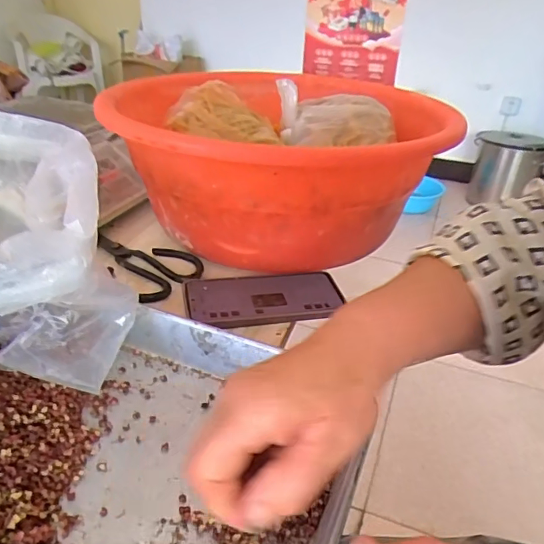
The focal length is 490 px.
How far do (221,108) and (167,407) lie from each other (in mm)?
368

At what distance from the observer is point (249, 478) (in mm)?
231

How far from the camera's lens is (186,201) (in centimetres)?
52.3

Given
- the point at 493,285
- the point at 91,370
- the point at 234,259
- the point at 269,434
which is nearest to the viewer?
the point at 269,434

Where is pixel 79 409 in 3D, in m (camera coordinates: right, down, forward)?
(-0.147, 0.105, 0.374)

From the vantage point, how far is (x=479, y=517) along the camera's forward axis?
1.19 m

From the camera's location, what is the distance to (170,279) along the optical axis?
1.768 feet

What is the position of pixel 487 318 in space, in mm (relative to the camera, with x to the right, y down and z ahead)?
(135, 29, 309)

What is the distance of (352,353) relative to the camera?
0.25 meters

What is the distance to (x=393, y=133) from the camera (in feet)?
1.94

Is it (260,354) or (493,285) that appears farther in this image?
(260,354)

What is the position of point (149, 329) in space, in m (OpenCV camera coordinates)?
(-0.108, 0.051, 0.432)

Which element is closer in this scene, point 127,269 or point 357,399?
point 357,399

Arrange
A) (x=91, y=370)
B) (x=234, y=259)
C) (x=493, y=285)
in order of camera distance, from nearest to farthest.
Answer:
(x=493, y=285), (x=91, y=370), (x=234, y=259)

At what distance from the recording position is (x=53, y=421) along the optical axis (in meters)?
0.35

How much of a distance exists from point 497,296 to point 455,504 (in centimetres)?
109.5

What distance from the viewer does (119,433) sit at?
1.176ft

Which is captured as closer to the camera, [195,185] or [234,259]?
[195,185]

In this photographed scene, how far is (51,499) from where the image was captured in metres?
0.30

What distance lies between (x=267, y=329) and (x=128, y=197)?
0.32m

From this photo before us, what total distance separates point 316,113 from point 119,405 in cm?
40.2

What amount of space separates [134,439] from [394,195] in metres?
0.35

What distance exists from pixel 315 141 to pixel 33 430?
407mm
